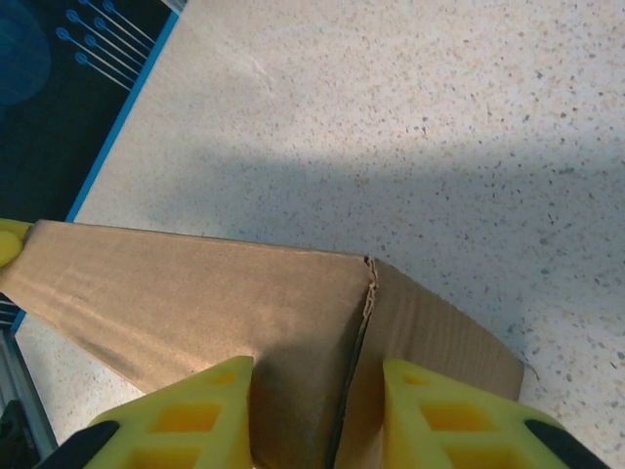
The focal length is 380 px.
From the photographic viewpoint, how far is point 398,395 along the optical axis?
7.2 centimetres

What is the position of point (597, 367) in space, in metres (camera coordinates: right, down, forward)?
(0.135, 0.062, 0.181)

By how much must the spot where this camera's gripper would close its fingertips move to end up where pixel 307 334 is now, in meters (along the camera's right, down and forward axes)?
(-0.003, -0.012, -0.002)

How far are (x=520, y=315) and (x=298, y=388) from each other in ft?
0.555

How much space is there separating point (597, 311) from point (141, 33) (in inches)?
33.97

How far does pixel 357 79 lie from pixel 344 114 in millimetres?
37

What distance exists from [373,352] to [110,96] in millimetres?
828

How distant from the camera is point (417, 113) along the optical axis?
0.298 meters

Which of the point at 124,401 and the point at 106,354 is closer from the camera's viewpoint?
the point at 106,354

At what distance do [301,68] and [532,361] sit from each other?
35.4 cm

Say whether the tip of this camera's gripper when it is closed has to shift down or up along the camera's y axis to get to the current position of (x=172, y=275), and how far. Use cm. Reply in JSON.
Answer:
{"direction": "up", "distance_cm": 2.1}

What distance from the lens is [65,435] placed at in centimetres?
44.3

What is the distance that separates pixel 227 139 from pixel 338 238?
22.9 centimetres

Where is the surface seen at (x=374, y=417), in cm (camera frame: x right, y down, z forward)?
(1.1, 3.4, 7.1)

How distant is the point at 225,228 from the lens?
1.303ft

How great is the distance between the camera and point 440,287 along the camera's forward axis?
0.240m

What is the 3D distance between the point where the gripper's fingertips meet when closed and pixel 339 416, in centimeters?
1.4

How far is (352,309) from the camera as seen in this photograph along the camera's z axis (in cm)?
8.7

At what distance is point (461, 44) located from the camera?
29.6cm

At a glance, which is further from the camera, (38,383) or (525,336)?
(38,383)

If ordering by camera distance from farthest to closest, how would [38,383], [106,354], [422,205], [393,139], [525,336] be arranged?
[38,383] > [393,139] > [422,205] > [525,336] > [106,354]

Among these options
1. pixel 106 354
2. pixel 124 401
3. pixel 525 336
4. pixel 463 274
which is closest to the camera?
pixel 106 354

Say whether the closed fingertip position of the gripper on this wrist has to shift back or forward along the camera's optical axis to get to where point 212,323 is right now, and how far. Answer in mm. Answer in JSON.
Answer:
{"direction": "forward", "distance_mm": 21}

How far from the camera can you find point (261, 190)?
38.2cm

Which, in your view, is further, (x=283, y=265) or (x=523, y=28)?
(x=523, y=28)

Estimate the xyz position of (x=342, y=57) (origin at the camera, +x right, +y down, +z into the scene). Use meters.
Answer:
(0.028, -0.180, 0.378)

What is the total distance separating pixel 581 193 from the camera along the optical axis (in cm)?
21.0
